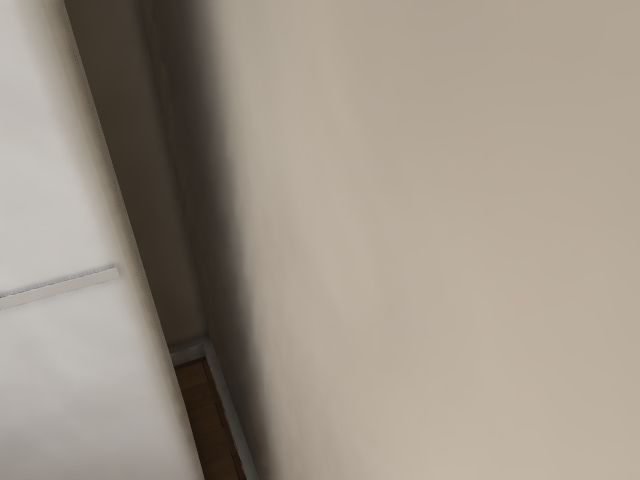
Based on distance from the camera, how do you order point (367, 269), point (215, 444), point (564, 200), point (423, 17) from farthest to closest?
point (215, 444), point (367, 269), point (423, 17), point (564, 200)

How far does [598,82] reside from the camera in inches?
6.55

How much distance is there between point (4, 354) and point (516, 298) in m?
0.773

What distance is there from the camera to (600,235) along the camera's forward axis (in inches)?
7.14

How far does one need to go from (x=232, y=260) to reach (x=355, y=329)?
0.633m

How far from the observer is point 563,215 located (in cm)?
19.5

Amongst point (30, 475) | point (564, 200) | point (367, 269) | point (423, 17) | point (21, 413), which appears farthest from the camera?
point (30, 475)

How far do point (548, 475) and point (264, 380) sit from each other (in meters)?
0.871

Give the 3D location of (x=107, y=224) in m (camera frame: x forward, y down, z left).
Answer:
(0.713, -0.021, 0.289)

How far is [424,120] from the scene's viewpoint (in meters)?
0.266

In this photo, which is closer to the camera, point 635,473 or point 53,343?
point 635,473

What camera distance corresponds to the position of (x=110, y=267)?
748 mm

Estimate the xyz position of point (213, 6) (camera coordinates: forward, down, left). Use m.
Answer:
(0.631, -0.281, 0.128)

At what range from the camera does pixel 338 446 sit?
62.1 cm

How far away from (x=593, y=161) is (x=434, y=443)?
0.247 m

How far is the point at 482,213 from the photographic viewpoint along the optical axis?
241 millimetres

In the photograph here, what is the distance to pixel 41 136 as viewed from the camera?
1.973ft

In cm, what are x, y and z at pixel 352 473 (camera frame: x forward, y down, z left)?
(59.2, 26.4, -3.7)

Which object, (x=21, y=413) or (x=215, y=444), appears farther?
(x=215, y=444)

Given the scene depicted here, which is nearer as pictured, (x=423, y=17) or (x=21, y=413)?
(x=423, y=17)

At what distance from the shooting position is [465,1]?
21.4 centimetres

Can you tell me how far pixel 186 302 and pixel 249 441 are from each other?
658 mm

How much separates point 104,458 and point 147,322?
330 millimetres
